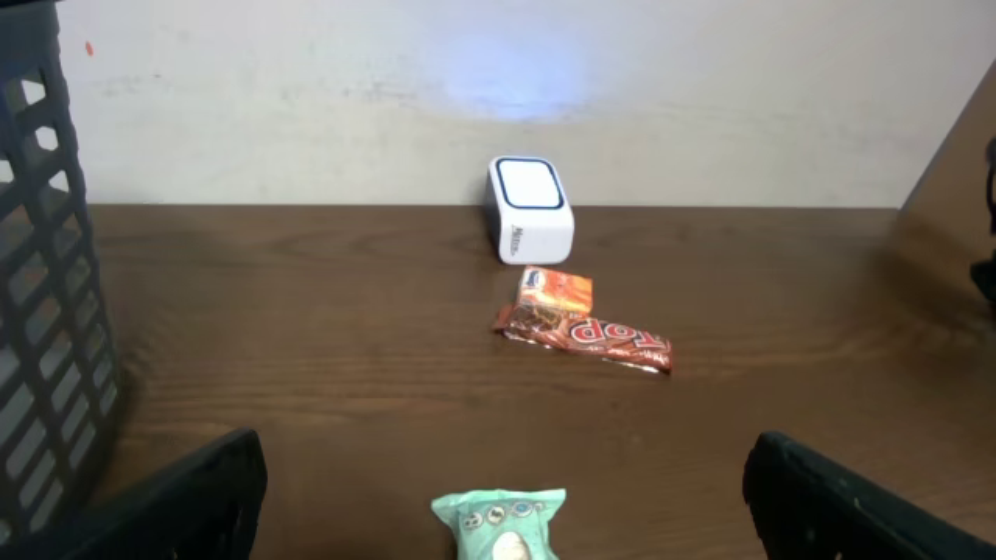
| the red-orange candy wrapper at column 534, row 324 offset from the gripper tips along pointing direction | 0.345 m. |
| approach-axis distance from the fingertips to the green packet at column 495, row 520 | 0.137 m. |
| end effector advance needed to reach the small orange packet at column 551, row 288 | 0.393 m. |
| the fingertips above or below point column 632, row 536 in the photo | Above. |
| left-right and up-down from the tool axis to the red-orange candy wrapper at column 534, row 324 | 0.031 m right; 0.178 m down. |
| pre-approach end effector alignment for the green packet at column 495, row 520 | 0.003 m left; 0.190 m down. |
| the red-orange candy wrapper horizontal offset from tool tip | 0.031 m right. |
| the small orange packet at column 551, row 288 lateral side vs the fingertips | Right. |
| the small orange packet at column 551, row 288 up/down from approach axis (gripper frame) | 0.164 m down. |
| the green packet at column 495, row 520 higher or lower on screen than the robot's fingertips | Lower. |
